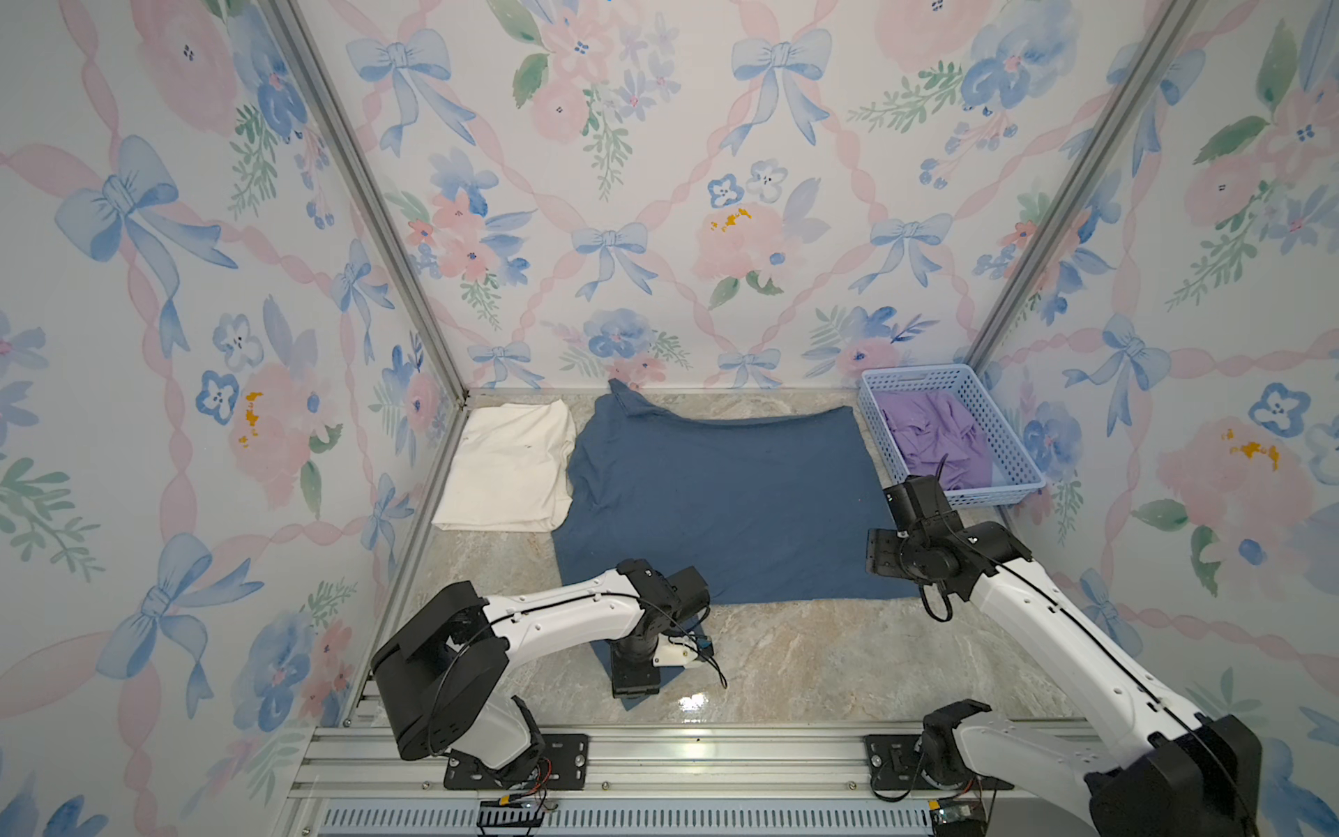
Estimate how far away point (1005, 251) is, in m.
0.99
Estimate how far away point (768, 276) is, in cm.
104.0
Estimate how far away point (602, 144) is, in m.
0.86
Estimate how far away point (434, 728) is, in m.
0.43
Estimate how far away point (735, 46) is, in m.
0.76
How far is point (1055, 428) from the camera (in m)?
0.96
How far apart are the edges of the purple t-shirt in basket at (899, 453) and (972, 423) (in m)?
0.21
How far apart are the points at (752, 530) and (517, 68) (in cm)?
84.7
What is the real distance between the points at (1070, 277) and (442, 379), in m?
1.27
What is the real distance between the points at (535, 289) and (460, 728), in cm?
83.0
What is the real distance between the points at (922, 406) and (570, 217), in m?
0.83
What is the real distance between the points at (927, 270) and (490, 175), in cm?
83.4
